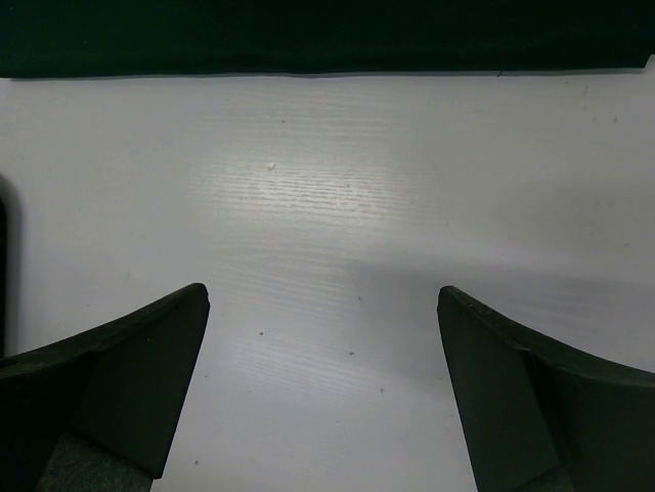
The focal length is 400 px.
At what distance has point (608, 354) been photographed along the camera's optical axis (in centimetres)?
22.8

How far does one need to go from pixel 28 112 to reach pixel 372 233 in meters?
0.30

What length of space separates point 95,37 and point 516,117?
0.30m

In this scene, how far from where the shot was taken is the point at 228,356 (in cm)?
29.3

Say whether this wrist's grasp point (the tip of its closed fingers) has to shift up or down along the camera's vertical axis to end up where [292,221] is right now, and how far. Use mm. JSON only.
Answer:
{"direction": "up", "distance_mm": 33}

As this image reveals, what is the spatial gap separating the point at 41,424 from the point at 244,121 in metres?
0.24

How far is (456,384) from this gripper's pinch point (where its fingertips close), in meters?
0.06

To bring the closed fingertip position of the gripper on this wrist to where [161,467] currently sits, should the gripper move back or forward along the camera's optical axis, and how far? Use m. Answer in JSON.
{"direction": "back", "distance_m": 0.035}

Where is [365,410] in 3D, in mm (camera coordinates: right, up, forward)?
(20, -112, 269)

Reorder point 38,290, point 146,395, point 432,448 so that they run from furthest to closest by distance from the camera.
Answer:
point 38,290, point 432,448, point 146,395

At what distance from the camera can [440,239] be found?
0.25 meters

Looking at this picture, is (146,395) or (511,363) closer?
(511,363)

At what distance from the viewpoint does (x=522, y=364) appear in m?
0.08

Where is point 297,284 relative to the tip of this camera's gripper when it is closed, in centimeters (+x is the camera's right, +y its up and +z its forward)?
(-2.1, -0.9, 12.5)

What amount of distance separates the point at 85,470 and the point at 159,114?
26.5 centimetres

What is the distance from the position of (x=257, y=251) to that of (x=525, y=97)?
194 millimetres

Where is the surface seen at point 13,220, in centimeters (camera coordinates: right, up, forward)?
(-27.4, 1.9, 33.6)

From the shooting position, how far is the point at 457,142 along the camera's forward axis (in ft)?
0.79

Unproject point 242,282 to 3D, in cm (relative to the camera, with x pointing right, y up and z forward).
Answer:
(-6.7, -2.8, 28.5)

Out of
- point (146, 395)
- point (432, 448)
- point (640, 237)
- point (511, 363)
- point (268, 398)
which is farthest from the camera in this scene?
point (268, 398)

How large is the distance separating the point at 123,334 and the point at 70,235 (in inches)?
11.06

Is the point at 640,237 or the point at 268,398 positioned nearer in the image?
the point at 640,237

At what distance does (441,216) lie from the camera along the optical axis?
24.7 centimetres

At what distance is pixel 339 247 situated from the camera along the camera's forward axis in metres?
0.27

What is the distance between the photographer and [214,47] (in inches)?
10.52

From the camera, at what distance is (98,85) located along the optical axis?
30.4 cm
